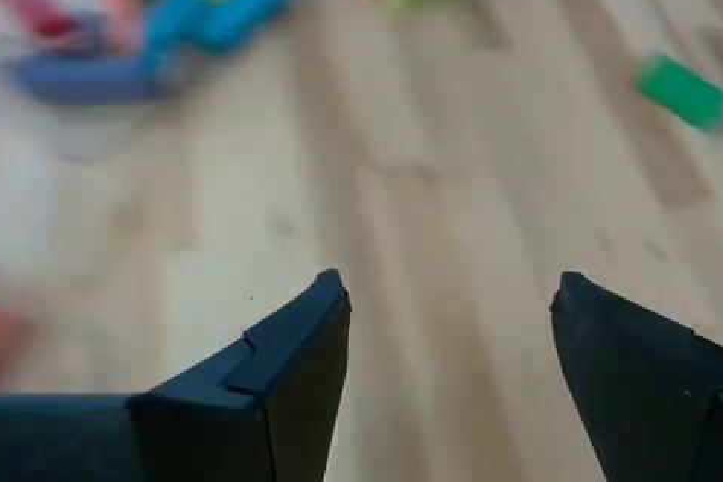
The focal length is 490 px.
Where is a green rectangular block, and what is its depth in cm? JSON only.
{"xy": [675, 87], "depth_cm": 34.3}
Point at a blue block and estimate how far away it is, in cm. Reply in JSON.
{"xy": [257, 2], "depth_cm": 35.7}
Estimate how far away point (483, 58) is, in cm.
36.5
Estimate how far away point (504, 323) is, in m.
0.28
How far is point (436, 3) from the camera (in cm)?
38.7
